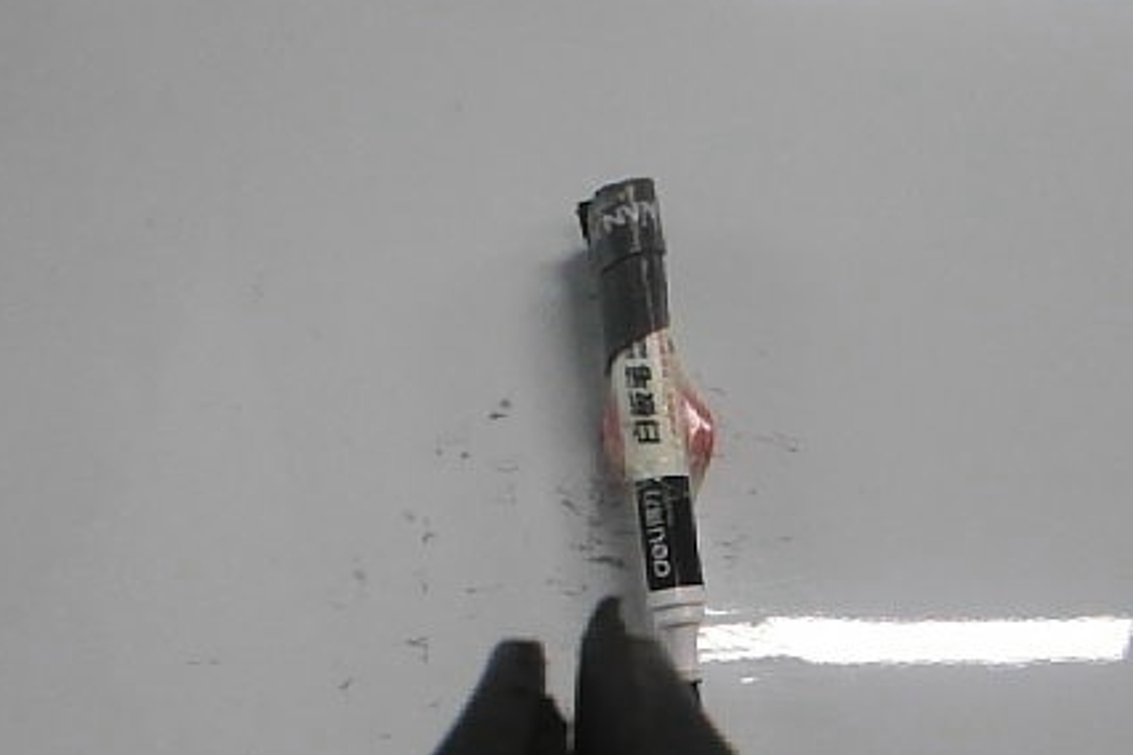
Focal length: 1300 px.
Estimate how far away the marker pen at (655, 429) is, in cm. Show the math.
Physical span ~ 2.9 cm
Endpoints: (606, 436), (712, 423)
Span in pixels = sqrt((712 - 606)**2 + (436 - 423)**2) = 107 px
Distance from the camera = focal length * physical span / span in pixels = 1300 * 2.9 / 107 = 35.2 cm
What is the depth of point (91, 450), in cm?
35.1
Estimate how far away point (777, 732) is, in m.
0.336
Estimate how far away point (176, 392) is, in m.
0.354
